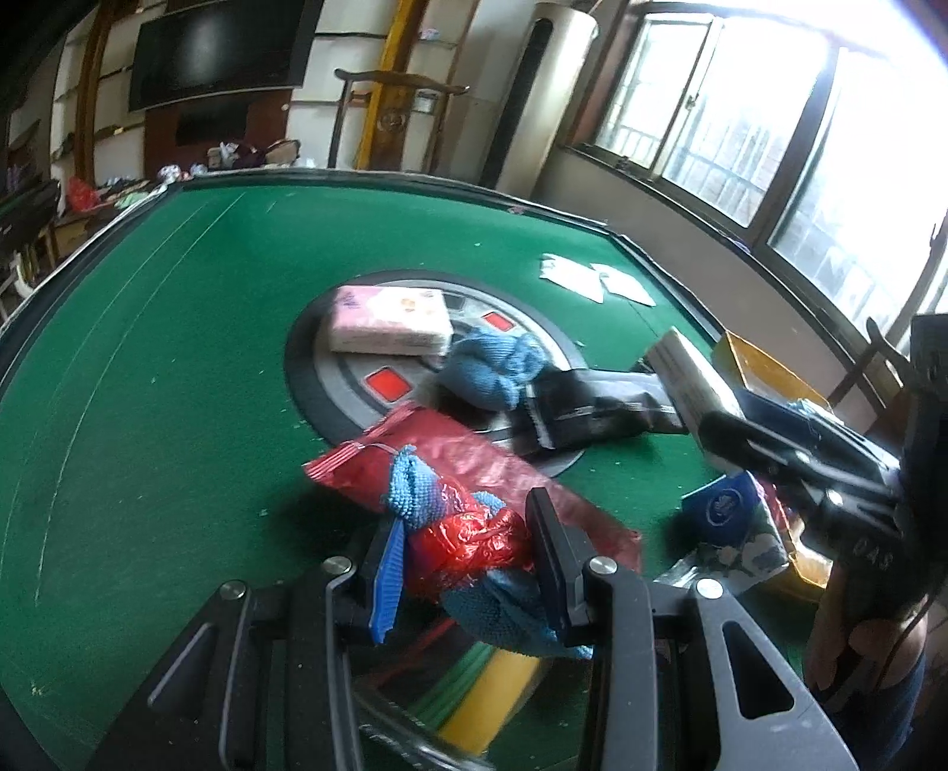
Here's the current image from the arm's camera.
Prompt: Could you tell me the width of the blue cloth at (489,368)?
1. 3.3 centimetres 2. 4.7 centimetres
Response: 2

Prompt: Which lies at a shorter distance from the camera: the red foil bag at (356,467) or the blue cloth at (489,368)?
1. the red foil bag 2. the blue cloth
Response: 1

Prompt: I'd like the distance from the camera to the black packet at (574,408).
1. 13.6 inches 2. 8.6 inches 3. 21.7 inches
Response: 2

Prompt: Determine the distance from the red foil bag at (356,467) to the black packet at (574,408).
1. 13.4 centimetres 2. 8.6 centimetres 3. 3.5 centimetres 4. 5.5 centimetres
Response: 1

